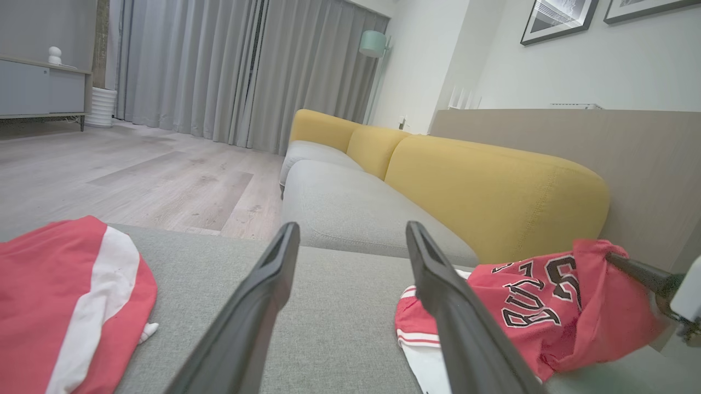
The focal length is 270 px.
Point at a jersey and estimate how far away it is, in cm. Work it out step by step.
Location: (568, 305)
Edge pixels: (550, 254), (584, 366)
Apparent size = sqrt((584 - 550)^2 + (366 - 254)^2) = 117 px
Actual size ≈ 13.4 cm
Depth = focal length * actual size / apparent size = 270 * 13.4 / 117 = 30.9 cm
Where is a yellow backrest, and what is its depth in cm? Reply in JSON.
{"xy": [519, 200], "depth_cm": 78.3}
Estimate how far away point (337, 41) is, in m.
3.33
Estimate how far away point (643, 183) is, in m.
0.74
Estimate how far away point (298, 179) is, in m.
1.17
